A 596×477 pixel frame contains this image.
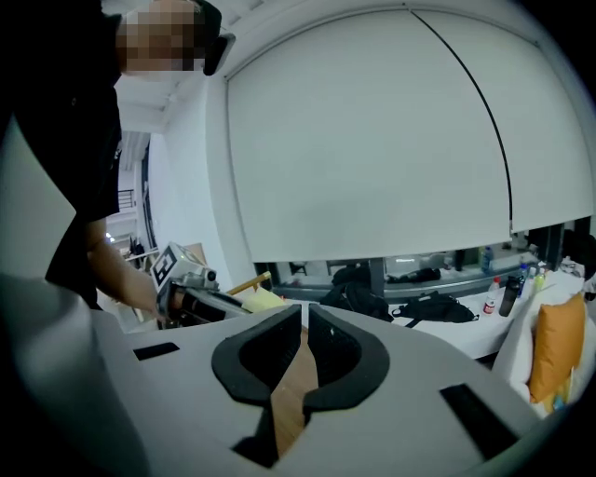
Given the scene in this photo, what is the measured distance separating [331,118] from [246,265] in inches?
44.87

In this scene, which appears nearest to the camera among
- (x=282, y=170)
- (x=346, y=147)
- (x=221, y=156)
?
(x=346, y=147)

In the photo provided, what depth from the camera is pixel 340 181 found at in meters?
0.68

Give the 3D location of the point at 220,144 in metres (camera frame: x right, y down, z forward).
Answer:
(-0.659, -0.726, 0.896)

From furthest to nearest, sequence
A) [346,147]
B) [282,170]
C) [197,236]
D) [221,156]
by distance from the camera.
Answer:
[197,236] > [221,156] > [282,170] > [346,147]

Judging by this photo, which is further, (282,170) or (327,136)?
(282,170)

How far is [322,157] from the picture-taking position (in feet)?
2.27

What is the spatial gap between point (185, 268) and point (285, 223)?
2.343 feet

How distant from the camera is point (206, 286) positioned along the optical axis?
20.2 cm

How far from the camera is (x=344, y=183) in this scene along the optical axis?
676 millimetres

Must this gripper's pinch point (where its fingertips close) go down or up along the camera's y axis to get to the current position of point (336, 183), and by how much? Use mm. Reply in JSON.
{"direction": "up", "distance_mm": 327}

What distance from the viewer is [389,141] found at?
0.54m

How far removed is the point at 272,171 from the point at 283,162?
97 mm

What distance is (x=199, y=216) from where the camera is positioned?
971mm

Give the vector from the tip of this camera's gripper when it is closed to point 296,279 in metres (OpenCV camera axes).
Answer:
(-0.069, 0.385, 1.298)

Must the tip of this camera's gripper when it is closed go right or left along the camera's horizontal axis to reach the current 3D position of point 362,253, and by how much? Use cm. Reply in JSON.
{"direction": "right", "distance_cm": 31.3}

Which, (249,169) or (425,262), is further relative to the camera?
(425,262)

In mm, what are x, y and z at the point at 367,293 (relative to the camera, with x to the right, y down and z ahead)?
(362, 326, 738)

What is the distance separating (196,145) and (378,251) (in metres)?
1.48

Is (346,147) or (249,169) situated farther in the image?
(249,169)

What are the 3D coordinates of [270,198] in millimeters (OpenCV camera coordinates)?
(-217, -248, 880)

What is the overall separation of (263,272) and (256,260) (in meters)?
0.19

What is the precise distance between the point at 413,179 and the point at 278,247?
0.85 m

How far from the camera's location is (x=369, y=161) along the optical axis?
0.60 meters

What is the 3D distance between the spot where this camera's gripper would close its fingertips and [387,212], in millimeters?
674

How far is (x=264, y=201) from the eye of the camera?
0.91 meters

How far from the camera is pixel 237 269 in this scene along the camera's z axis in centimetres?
98.9
